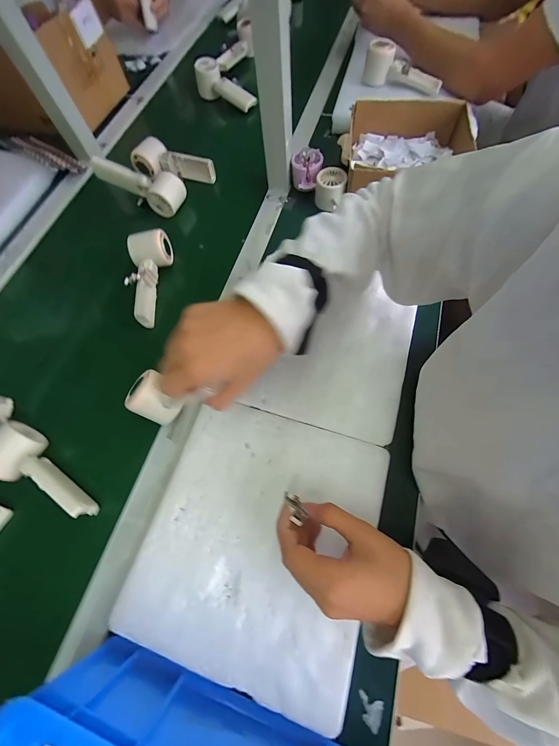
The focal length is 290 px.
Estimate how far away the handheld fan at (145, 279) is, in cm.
47.7
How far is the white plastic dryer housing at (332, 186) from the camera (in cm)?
52.8
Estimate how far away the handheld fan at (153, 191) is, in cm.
54.4
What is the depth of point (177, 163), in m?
0.556
